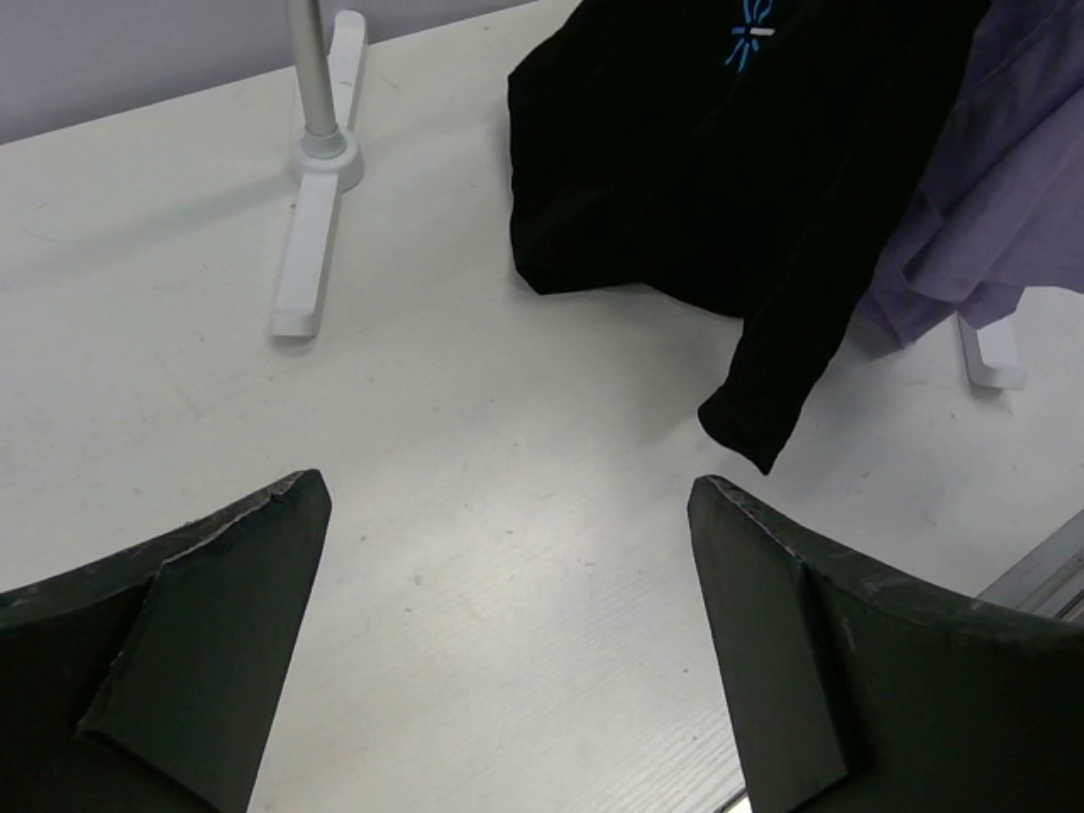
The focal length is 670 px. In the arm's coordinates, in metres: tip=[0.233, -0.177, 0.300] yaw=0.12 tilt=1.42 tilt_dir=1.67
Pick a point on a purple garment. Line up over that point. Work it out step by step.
Purple garment: at (991, 227)
Going straight down, the gripper lands at: (463, 682)
Error right in the image ≈ 0.239 m
Error up in the image ≈ 0.179 m
Image right, in the arm's axes = (cos(yaw), sin(yaw)) = (cos(0.12), sin(0.12)) = (0.993, 0.120)
Image up, in the arm's axes = (-sin(yaw), cos(yaw)) = (-0.120, 0.993)
Move = error right · image right + error up · image up = 0.239 · (0.993, 0.120) + 0.179 · (-0.120, 0.993) = (0.216, 0.206) m
Target = tip + move = (0.233, -0.177) + (0.216, 0.206) = (0.449, 0.029) m
Length of the move = √(0.216² + 0.206²) = 0.298 m
Lined up before moving (within 0.02 m)? 0.298 ≥ 0.02, so no
